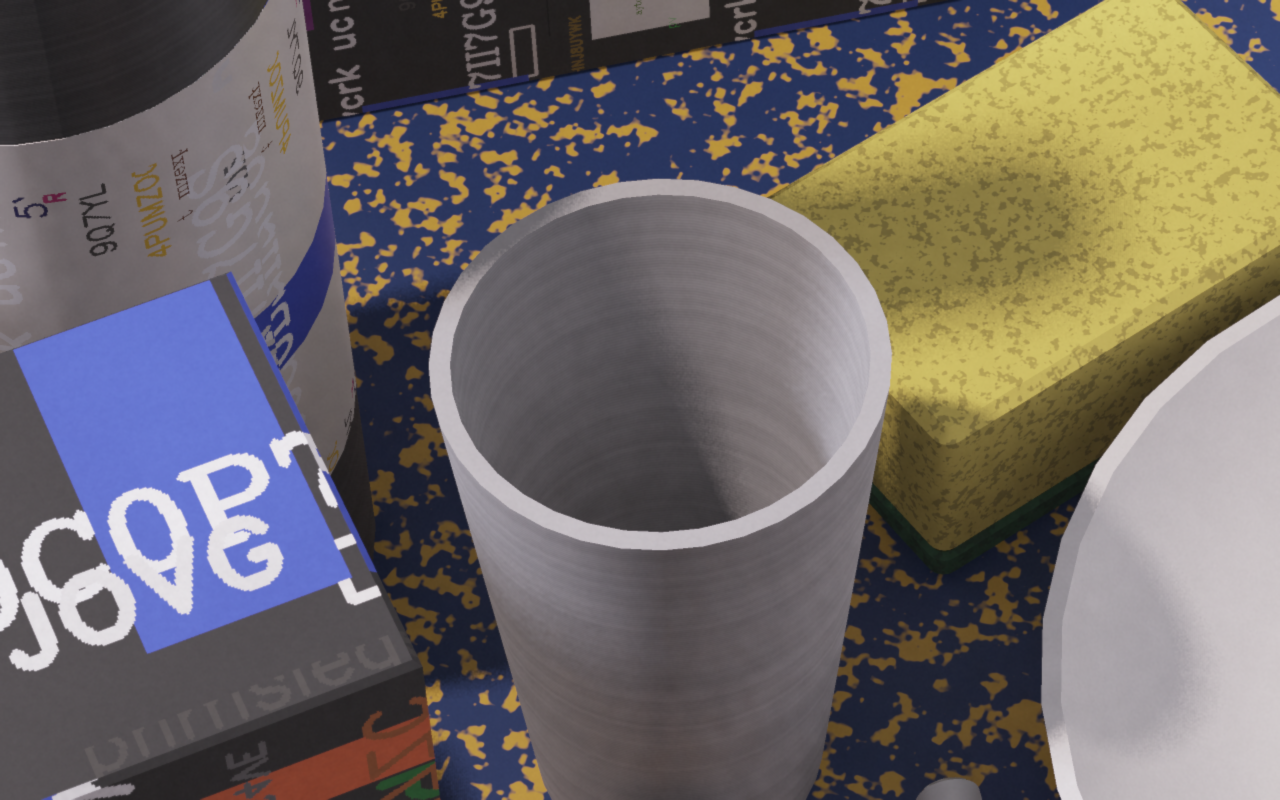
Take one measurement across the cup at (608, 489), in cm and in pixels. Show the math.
Real size ≈ 5.9 cm
Endpoints: (458, 489), (870, 489)
Size in pixels = 870 − 458 = 412 px
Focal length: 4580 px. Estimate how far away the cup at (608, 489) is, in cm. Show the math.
Distance from the camera = focal length × real size / size in pixels = 4580 × 5.9 / 412 = 65.6 cm
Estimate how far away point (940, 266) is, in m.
0.74
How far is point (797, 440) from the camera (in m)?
0.70
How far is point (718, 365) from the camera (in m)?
0.70
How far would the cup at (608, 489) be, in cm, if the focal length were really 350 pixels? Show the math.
Distance from the camera = focal length × real size / size in pixels = 350 × 5.9 / 412 = 5.0 cm
